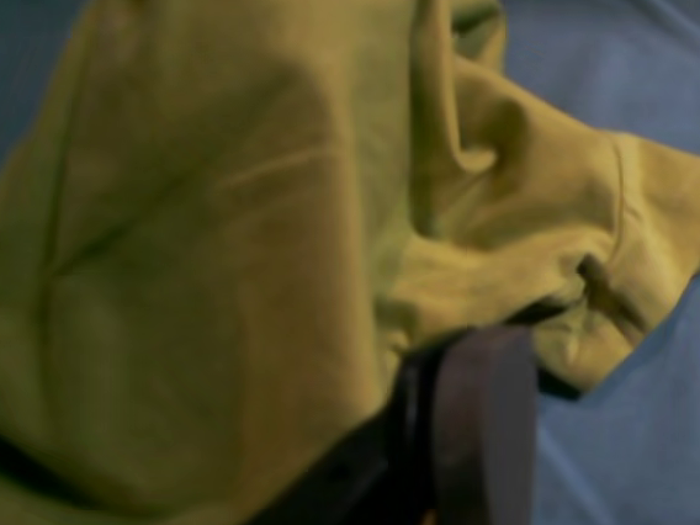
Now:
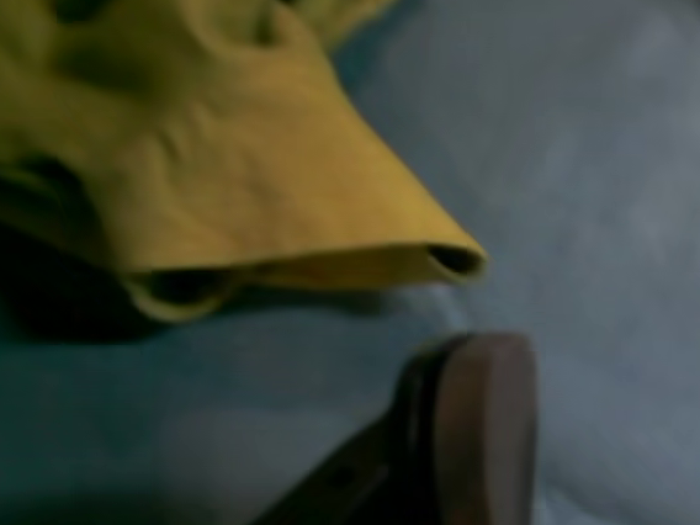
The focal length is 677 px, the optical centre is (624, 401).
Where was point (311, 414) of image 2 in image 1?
hidden
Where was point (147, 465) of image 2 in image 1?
out of view
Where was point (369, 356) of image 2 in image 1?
hidden
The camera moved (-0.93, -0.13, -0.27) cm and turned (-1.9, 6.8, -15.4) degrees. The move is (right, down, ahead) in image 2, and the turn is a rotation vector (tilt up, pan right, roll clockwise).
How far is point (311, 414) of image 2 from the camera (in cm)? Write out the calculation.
Same point in image 1: hidden, so can't triangulate
Estimated depth ≈ 20.0 cm
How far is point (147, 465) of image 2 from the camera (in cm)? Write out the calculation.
Same point in image 1: out of view, so can't triangulate
Estimated depth ≈ 19.0 cm
